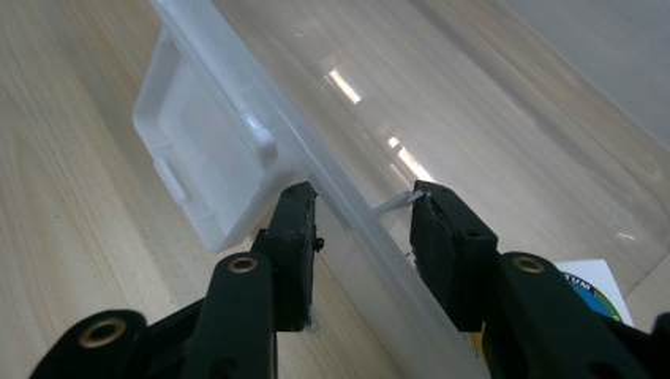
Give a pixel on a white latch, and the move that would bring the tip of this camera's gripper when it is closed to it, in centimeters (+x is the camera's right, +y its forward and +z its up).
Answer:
[196, 166], offset (-6.0, 1.4, 1.5)

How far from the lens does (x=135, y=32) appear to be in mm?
220

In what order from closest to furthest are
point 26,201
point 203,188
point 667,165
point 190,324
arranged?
point 190,324 < point 203,188 < point 26,201 < point 667,165

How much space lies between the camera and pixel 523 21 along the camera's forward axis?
9.71 inches

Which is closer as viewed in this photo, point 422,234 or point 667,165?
point 422,234

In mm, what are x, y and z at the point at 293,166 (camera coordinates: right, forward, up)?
(-9, 75, 5)

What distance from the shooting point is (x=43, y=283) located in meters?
0.159

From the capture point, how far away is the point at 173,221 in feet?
0.569

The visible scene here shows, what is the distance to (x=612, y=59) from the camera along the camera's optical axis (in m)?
0.238

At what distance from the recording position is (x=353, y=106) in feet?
0.682

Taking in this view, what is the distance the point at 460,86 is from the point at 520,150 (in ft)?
0.181

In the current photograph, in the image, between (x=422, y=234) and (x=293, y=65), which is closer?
(x=422, y=234)

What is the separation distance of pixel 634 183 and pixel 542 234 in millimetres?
72

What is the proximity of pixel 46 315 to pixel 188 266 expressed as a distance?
64 mm

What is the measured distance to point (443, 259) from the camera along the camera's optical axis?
80 mm

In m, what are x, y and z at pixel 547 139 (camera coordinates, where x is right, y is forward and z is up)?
(0.130, 0.209, 0.030)

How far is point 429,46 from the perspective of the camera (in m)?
0.231

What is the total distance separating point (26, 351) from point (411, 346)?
0.556ft

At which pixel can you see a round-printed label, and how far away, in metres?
[590,288], 0.093 metres
